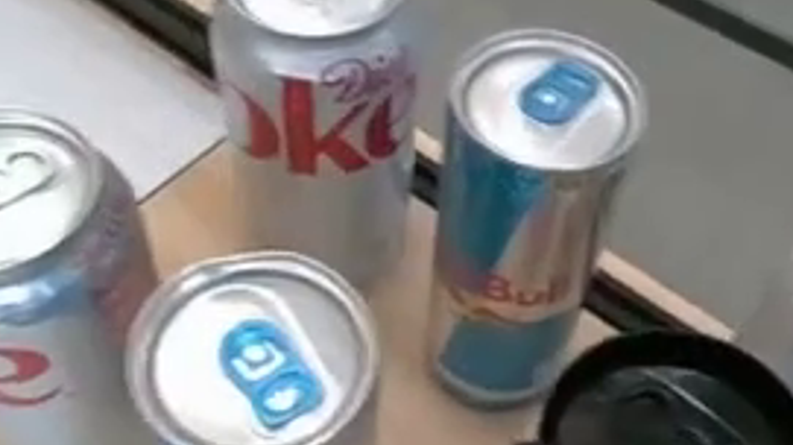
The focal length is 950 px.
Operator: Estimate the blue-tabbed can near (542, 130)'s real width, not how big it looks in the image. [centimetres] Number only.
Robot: 4.6
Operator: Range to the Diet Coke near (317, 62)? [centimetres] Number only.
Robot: 28.0
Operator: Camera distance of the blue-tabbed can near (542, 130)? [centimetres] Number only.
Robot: 24.8
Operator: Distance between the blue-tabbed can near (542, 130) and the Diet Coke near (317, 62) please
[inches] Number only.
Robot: 3.0
